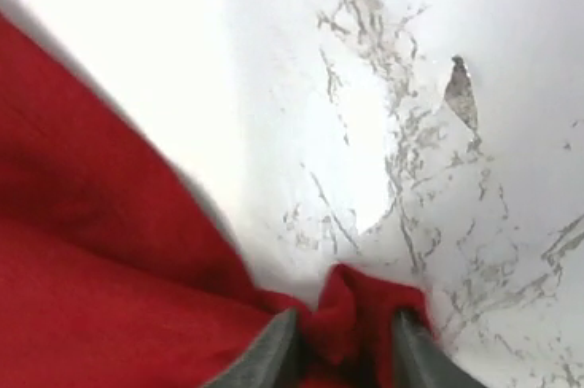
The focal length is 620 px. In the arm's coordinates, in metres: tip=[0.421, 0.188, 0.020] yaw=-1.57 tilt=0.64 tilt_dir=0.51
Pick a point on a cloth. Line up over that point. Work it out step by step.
Cloth: pixel (43, 288)
Spot straight below the gripper: (347, 327)
Gap right in the picture ≈ -0.082 m
Gap up in the picture ≈ 0.003 m
Picture right, in the arm's axes = (cos(yaw), sin(yaw)) = (cos(-1.57), sin(-1.57)) = (0.001, -1.000)
Picture up, in the arm's axes = (-sin(yaw), cos(yaw)) = (1.000, 0.001)
Move = gap right * picture right + gap up * picture up = -0.082 * (0.001, -1.000) + 0.003 * (1.000, 0.001) = (0.003, 0.082) m
New position = tip + move = (0.421, 0.188) + (0.003, 0.082) = (0.424, 0.270) m
Distance to move = sqrt(0.003^2 + 0.082^2) = 0.082 m
Lined up to begin with (within 0.02 m)? 0.082 >= 0.02, so no
